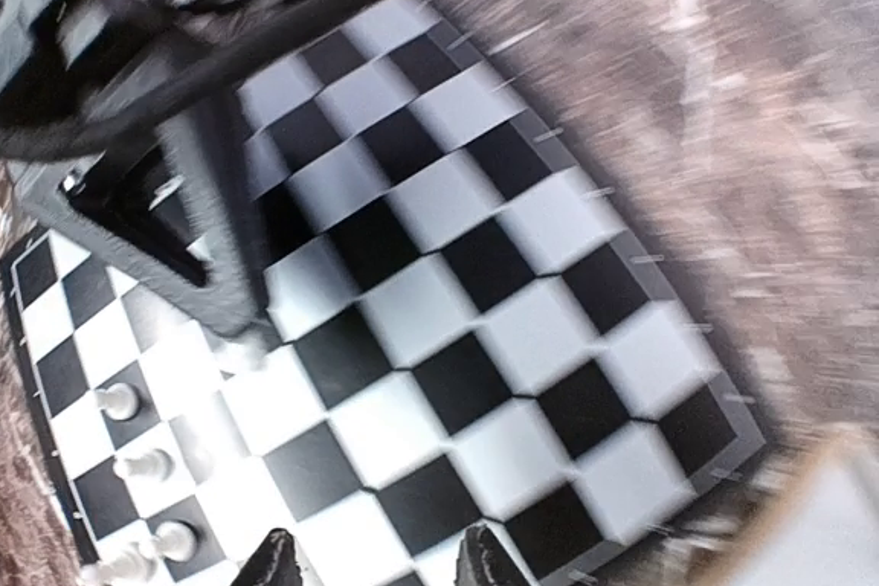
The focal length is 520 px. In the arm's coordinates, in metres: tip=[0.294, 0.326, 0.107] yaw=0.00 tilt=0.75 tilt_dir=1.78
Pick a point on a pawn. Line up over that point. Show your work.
Pawn: pixel (174, 540)
Spot straight below the gripper: (425, 500)
Error right in the image ≈ -0.097 m
Error up in the image ≈ -0.022 m
Image right, in the arm's axes = (cos(yaw), sin(yaw)) = (cos(0.00), sin(0.00)) = (1.000, 0.000)
Image up, in the arm's axes = (-sin(yaw), cos(yaw)) = (0.000, 1.000)
Move = error right × image right + error up × image up = -0.097 × (1.000, 0.000) + (-0.022) × (0.000, 1.000) = (-0.097, -0.022) m
Goal = tip + move = (0.294, 0.326) + (-0.097, -0.022) = (0.197, 0.304) m
Distance to move = √((-0.097)² + (-0.022)²) = 0.099 m
Lined up already (within 0.02 m)? 0.099 ≥ 0.02, so no
